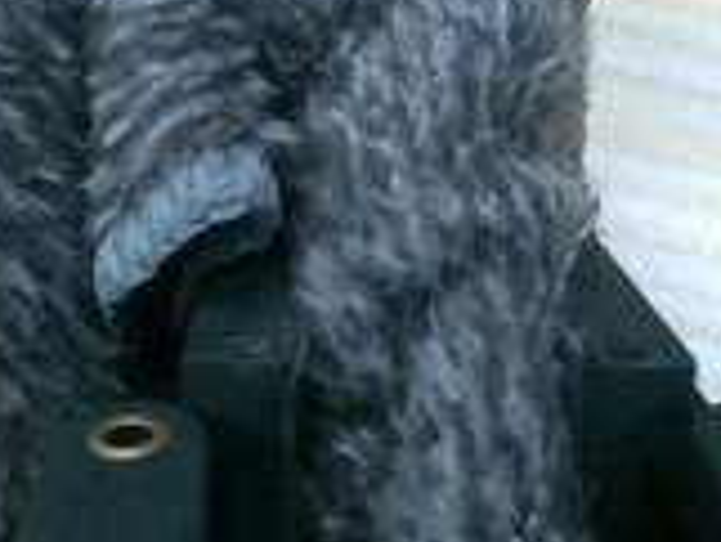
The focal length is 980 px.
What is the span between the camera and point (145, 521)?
0.204ft

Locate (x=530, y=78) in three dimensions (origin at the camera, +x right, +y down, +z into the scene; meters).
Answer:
(0.015, -0.017, 0.086)

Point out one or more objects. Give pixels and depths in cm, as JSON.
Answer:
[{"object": "grey fuzzy cloth", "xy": [351, 64], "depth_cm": 8.4}]

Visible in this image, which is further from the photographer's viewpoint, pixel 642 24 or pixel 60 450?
pixel 642 24

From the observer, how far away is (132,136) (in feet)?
0.28

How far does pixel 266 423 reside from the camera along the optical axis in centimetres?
7.4

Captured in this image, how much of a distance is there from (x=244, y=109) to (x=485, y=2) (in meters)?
0.02

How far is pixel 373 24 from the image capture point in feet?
0.28

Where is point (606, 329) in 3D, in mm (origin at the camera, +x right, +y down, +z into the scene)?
(20, 5, 80)

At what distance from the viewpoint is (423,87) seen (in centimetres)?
8.2

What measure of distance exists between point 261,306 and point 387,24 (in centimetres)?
2.7

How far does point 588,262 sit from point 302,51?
3.3 centimetres

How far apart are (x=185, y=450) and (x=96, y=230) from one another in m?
0.03

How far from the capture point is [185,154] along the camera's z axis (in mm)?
84

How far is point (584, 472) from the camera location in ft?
0.26

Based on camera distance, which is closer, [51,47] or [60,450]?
[60,450]

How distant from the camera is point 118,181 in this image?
0.09 meters

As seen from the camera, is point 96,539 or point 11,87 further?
point 11,87
